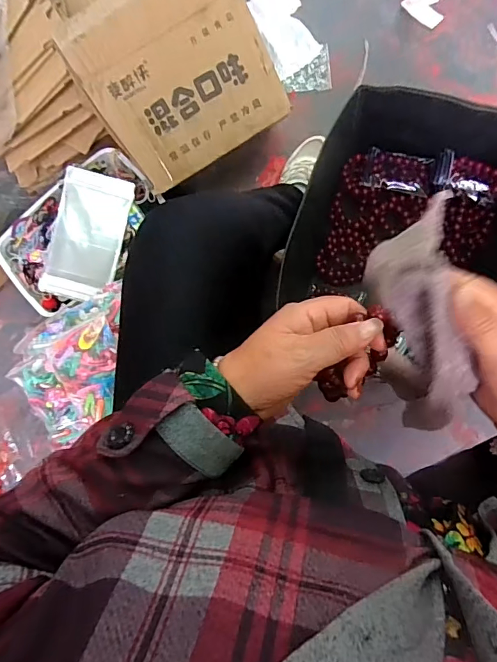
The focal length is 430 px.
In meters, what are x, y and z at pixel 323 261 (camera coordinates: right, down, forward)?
(0.139, -0.128, 0.802)

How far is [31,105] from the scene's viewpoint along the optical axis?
807 mm

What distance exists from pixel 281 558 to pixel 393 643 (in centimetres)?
6.0

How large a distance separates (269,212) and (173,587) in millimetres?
472

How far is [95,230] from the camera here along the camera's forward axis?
0.743 meters

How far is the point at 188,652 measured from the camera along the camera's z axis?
166 mm

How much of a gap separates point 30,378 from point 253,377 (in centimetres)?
47.3

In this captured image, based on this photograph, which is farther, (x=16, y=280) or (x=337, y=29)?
(x=337, y=29)

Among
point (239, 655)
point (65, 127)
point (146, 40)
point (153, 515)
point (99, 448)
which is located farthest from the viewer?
point (65, 127)

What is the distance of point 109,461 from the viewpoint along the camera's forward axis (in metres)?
0.277

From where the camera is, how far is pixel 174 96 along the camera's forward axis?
69.7 centimetres

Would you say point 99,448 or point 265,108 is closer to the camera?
point 99,448

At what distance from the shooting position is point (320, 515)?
0.258 meters

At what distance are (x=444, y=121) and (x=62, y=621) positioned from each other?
839 millimetres

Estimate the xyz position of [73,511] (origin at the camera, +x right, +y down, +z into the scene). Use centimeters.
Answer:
(-10.9, 11.4, 27.1)

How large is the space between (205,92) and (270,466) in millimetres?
619

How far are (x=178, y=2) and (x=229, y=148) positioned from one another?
0.689ft

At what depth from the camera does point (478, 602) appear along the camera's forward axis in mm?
186

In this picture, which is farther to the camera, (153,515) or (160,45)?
(160,45)

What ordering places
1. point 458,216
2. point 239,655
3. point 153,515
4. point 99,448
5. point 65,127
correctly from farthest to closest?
1. point 65,127
2. point 458,216
3. point 99,448
4. point 153,515
5. point 239,655

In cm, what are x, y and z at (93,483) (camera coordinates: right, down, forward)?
(-9.9, 9.8, 27.7)

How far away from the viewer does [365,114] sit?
75.3 cm

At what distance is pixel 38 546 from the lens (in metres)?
0.272
